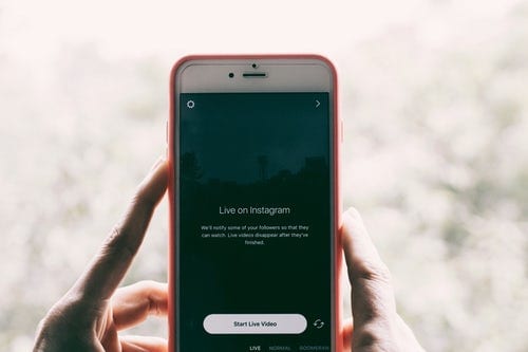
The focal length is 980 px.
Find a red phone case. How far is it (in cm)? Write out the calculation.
Position in the image: (336, 198)
Edge pixels: (234, 56), (336, 350)
Apparent size = sqrt((336 - 234)^2 + (350 - 56)^2) = 311 px
Physical size: about 14.2 cm
Distance from the camera = focal length * physical size / apparent size = 980 * 14.2 / 311 = 44.7 cm
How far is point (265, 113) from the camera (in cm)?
46.0
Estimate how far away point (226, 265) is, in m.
0.45
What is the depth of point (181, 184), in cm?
45.6
